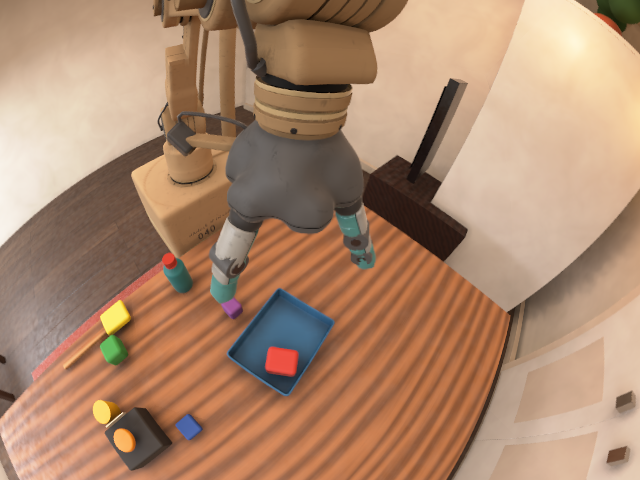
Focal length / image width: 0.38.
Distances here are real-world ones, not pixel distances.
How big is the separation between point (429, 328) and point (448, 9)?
220.2 centimetres

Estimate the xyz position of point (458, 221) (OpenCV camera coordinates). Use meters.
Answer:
(0.930, -0.124, 1.458)

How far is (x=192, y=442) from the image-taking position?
0.364 metres

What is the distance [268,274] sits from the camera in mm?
681

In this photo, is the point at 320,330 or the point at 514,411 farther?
the point at 514,411

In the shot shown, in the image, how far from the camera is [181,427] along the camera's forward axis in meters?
0.369

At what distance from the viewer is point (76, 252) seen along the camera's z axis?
1312 mm

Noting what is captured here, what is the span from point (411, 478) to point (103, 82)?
3474mm

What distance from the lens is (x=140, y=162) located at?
82.33 inches

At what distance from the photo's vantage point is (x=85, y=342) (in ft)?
1.381

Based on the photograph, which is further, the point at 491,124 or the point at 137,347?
the point at 491,124

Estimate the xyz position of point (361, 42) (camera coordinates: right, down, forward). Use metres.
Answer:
(0.022, -0.103, 0.097)

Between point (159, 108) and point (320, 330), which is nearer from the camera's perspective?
point (320, 330)

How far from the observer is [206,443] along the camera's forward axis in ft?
1.219

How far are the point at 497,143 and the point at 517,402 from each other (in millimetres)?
1513

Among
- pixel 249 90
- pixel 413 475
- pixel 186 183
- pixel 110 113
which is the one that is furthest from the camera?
pixel 249 90

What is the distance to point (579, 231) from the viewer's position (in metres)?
0.851

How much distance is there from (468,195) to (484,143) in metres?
0.354

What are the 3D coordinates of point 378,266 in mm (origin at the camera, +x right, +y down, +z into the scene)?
(186, 84, 759)

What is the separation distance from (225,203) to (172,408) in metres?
0.620

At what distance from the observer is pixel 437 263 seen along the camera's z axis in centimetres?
80.6

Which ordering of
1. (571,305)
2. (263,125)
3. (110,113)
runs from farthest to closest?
(110,113), (571,305), (263,125)

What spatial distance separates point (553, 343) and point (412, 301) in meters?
1.269
